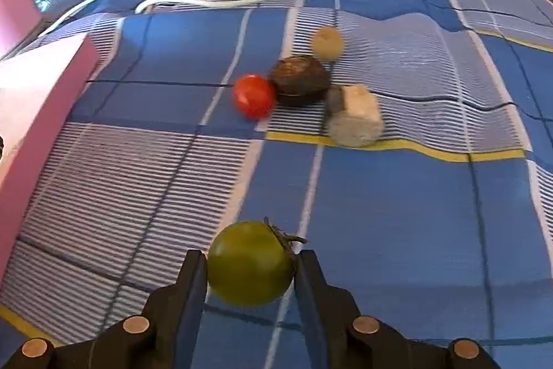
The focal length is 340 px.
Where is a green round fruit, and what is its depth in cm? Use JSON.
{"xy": [249, 262], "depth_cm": 11.5}
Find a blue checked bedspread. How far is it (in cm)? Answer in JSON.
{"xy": [524, 210], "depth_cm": 14.0}
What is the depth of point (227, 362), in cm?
12.5
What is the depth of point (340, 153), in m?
0.19
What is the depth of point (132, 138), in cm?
22.6
